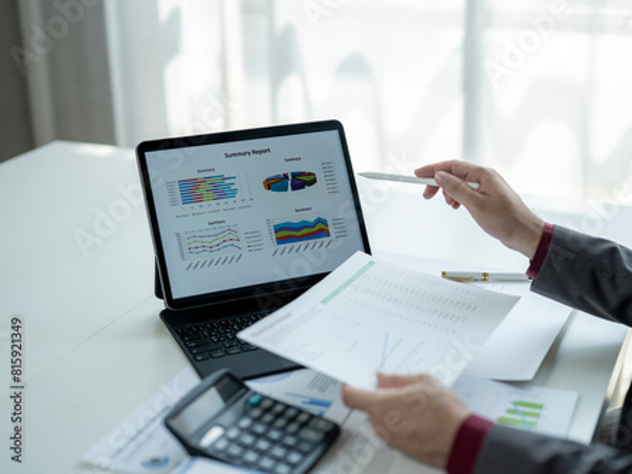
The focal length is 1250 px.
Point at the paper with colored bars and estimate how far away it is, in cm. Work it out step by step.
Location: (384, 324)
Opposite edges: (239, 335), (503, 318)
Size in the image = sqrt((503 - 239)^2 + (335 - 318)^2) = 265 px
Physical size: about 29.4 cm
Depth = focal length * physical size / size in the image = 1250 * 29.4 / 265 = 138.7 cm
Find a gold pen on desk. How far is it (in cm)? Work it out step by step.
Location: (483, 276)
Opposite edges: (442, 274), (530, 278)
Size in the image = sqrt((530 - 442)^2 + (278 - 274)^2) = 88 px
Physical size: about 11.4 cm
Depth = focal length * physical size / size in the image = 1250 * 11.4 / 88 = 161.9 cm
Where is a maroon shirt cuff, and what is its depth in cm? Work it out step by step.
Location: (540, 251)
Opposite edges: (530, 277), (551, 224)
Size in the image = sqrt((551 - 530)^2 + (277 - 224)^2) = 57 px
Physical size: about 7.0 cm
Depth = focal length * physical size / size in the image = 1250 * 7.0 / 57 = 153.5 cm
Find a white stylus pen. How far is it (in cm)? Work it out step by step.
Location: (408, 179)
Opposite edges: (358, 173), (477, 186)
Size in the image = sqrt((477 - 358)^2 + (186 - 173)^2) = 120 px
Physical size: about 15.7 cm
Depth = focal length * physical size / size in the image = 1250 * 15.7 / 120 = 163.5 cm
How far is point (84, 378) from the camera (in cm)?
142.6
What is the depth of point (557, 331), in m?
1.501
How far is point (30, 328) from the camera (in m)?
1.539
